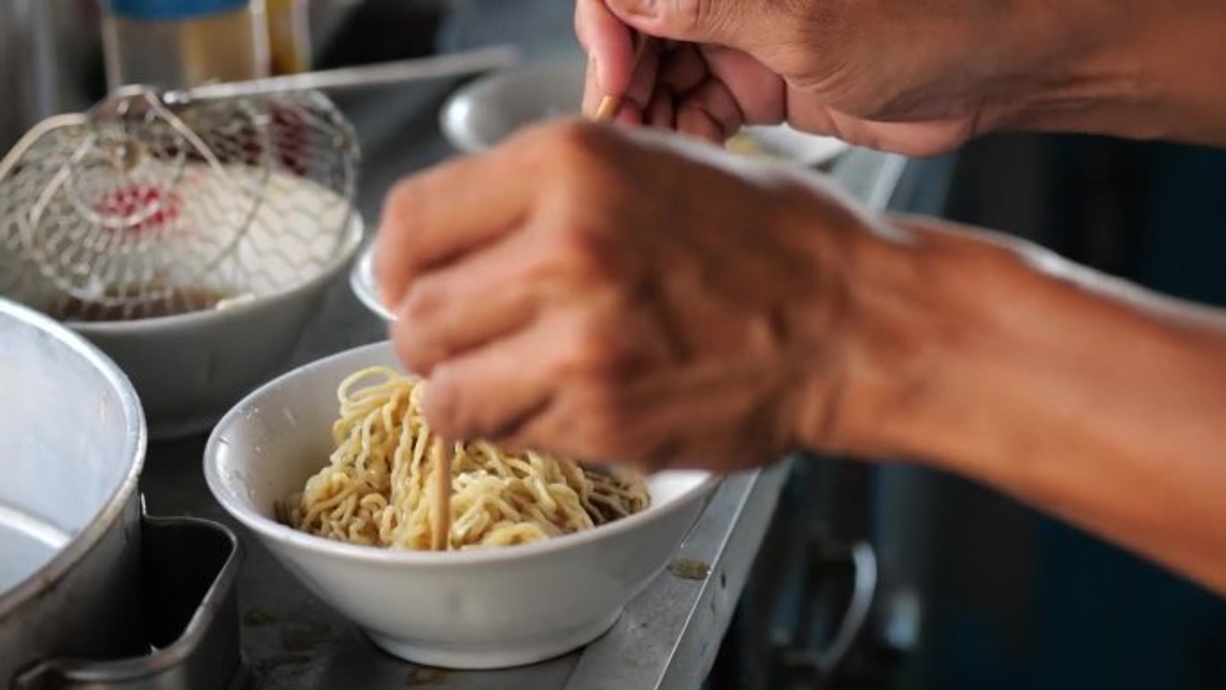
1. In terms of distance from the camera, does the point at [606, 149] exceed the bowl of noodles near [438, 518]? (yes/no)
no
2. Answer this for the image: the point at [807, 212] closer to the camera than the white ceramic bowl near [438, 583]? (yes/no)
yes
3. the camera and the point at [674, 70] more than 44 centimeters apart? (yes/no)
yes
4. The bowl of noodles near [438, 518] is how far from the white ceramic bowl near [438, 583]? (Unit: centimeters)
3.9 centimeters
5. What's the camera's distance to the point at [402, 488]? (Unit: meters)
0.872 meters
